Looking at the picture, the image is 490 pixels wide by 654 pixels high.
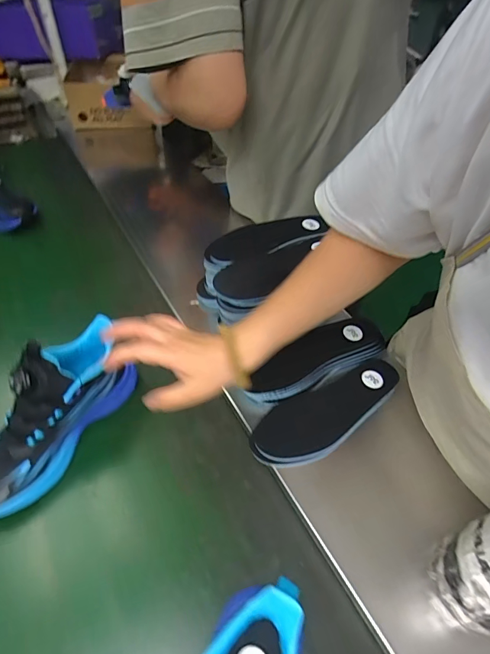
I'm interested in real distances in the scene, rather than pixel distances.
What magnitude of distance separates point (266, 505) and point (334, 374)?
191 mm

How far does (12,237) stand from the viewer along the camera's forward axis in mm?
786

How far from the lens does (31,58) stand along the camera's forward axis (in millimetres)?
1254

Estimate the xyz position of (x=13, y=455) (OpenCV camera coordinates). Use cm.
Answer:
(-24.4, 13.5, 41.7)

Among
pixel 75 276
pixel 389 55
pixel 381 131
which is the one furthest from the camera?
pixel 75 276

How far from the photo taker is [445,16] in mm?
2176

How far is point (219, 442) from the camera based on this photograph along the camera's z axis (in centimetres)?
48.9

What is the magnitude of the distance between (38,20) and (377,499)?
1505 millimetres

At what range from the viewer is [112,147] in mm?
1139

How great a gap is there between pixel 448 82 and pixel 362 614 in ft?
1.45

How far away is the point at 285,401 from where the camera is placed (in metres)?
0.51

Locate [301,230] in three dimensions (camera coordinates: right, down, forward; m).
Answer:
(0.090, -0.153, 0.626)

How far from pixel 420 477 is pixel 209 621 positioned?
0.958 feet

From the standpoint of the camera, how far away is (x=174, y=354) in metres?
0.37

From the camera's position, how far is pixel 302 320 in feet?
1.25

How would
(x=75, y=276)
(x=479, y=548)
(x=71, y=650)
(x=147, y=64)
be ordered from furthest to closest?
1. (x=75, y=276)
2. (x=147, y=64)
3. (x=71, y=650)
4. (x=479, y=548)

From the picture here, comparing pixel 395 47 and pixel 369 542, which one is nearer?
pixel 369 542

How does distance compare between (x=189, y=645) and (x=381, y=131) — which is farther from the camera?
(x=189, y=645)

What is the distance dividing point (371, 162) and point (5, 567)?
51.8cm

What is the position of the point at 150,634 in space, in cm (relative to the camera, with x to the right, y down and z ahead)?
(-8.9, 29.0, 37.3)

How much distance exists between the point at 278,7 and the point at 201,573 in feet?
2.32

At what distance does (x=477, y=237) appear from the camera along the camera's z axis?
0.819 ft

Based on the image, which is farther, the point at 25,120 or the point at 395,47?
the point at 25,120
